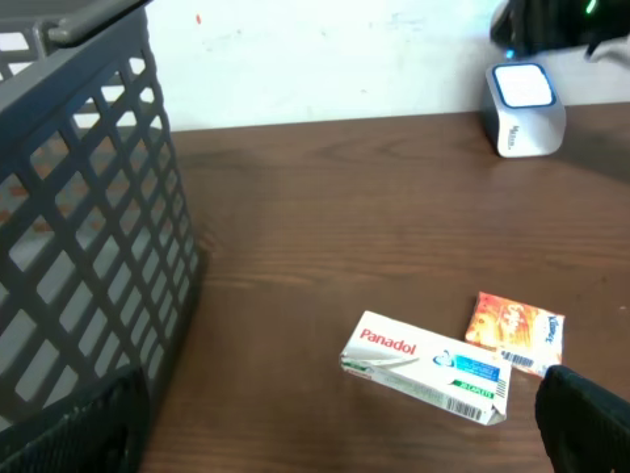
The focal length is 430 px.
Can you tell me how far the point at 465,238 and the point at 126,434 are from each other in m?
0.424

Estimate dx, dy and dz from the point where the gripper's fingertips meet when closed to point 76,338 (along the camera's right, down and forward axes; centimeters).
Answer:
(-12.8, 1.9, 13.1)

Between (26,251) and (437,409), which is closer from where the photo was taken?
(26,251)

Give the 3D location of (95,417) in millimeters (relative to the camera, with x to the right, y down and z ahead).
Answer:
(-39, 32, 78)

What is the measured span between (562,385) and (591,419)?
0.011 metres

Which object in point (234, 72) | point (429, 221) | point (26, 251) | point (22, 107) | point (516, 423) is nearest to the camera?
point (22, 107)

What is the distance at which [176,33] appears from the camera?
604 mm

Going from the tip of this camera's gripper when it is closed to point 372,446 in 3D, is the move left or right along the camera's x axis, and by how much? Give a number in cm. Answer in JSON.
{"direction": "right", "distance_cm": 3.8}

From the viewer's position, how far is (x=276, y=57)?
61.7 cm

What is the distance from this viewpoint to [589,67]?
0.602m

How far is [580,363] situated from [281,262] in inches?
11.62

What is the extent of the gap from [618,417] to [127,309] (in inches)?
10.74

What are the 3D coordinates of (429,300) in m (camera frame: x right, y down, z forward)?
(0.111, 0.061, 0.405)

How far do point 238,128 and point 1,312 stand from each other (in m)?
0.546

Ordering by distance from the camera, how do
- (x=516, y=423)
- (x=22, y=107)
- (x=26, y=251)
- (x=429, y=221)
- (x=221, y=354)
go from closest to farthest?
(x=22, y=107) → (x=26, y=251) → (x=516, y=423) → (x=221, y=354) → (x=429, y=221)

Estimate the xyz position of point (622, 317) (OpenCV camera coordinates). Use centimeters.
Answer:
(27.9, 7.3, 36.6)

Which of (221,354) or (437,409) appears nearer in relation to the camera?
(437,409)

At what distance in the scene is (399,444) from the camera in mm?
312

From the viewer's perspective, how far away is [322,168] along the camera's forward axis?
0.579 m

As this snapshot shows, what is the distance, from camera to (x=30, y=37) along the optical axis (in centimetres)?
33.7

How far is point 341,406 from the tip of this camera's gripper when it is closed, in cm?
26.5

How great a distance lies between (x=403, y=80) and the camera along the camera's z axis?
2.065ft

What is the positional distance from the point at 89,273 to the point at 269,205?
0.309 metres

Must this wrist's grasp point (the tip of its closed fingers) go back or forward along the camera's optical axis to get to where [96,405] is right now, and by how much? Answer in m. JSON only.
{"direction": "back", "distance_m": 0.017}

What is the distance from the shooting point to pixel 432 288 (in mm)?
415

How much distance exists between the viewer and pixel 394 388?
1.124 ft
